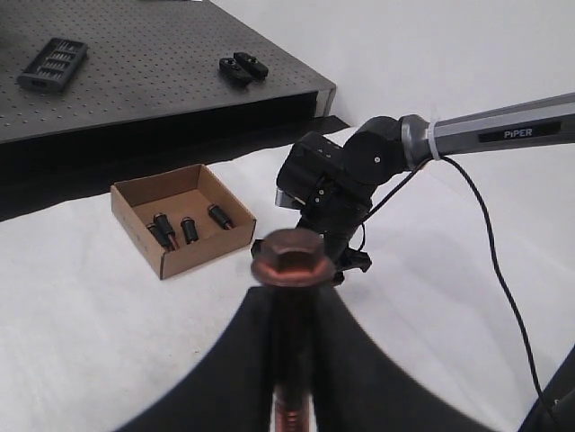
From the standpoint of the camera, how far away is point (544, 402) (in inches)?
21.60

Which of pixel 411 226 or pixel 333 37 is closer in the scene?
pixel 411 226

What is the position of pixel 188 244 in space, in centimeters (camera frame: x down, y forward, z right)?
(6.8, 63.6, -14.3)

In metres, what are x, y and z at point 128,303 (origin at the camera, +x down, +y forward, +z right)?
(0.131, 0.547, -0.195)

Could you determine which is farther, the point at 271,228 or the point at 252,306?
the point at 271,228

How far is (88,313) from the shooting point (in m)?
0.526

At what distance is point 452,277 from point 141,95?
62.7 centimetres

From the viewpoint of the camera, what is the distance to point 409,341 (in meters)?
0.595

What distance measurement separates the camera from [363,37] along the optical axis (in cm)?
97.4

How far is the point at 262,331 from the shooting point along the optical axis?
0.301 feet

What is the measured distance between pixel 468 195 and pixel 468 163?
70mm

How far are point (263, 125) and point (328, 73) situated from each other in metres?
0.241

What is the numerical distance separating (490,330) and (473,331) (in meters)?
0.029

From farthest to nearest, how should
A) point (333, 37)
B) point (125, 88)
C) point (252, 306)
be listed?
point (333, 37)
point (125, 88)
point (252, 306)

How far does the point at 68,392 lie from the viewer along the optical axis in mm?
452

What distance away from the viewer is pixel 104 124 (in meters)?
0.725

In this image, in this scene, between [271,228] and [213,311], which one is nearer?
[213,311]

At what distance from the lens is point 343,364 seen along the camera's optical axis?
0.262ft

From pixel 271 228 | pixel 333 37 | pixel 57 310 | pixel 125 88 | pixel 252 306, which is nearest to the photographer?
pixel 252 306

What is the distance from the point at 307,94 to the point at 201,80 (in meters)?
0.241

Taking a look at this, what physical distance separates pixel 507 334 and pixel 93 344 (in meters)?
0.552

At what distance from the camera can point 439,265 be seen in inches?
28.74

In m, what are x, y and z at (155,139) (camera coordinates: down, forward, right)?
(-0.103, 0.807, -0.240)
